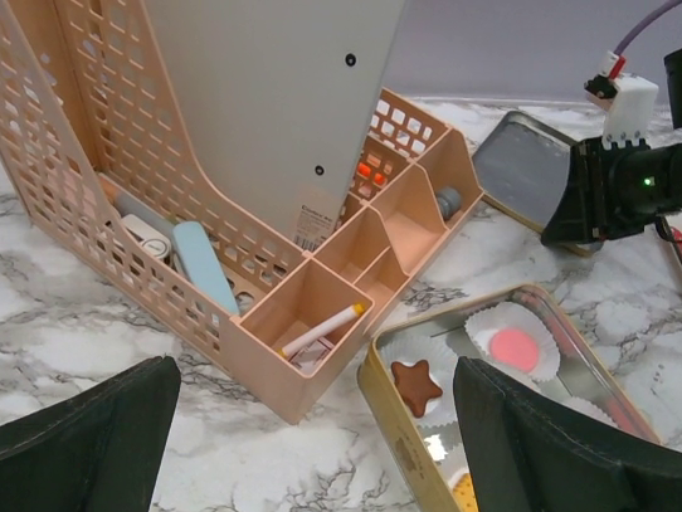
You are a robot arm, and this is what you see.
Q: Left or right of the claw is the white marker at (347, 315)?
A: right
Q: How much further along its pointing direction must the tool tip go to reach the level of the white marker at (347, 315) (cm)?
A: 15.3 centimeters
